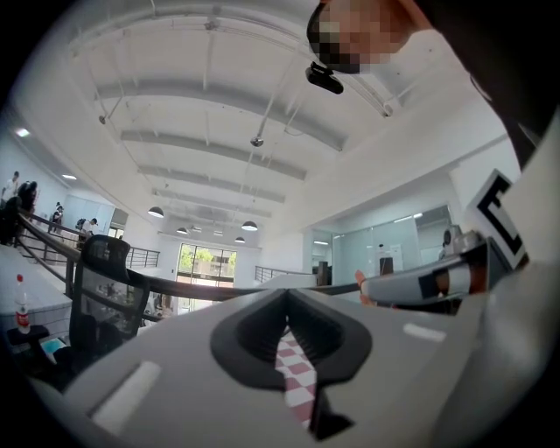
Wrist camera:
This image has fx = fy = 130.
viewer distance to the surface at (x=333, y=239):
448 centimetres
the surface at (x=266, y=176) distance from the surface at (x=171, y=214):
494 centimetres
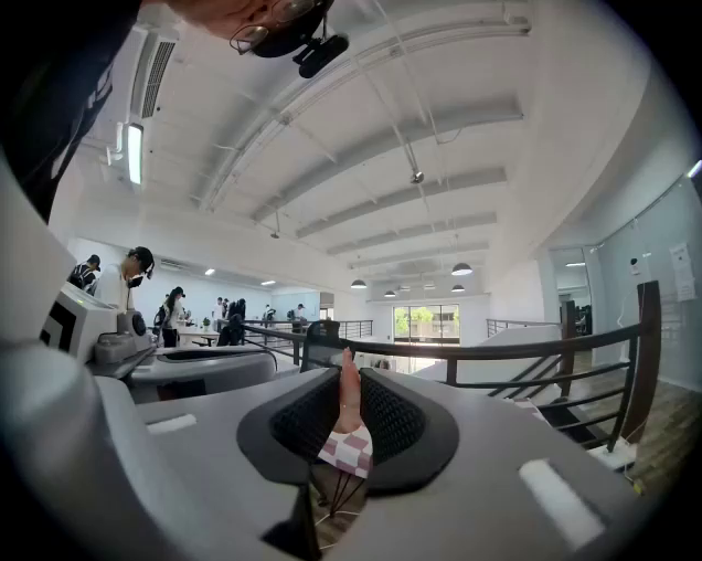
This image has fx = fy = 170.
viewer distance to the surface at (x=204, y=226):
319 centimetres
the surface at (x=289, y=205) distance from the surface at (x=486, y=230):
507 centimetres
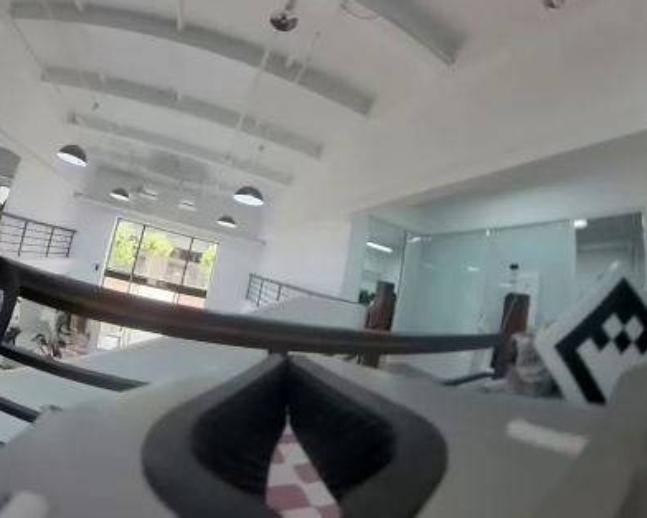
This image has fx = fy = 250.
viewer distance to the surface at (x=167, y=281):
475 centimetres
the surface at (x=334, y=183) distance from the surface at (x=486, y=233):
251 centimetres
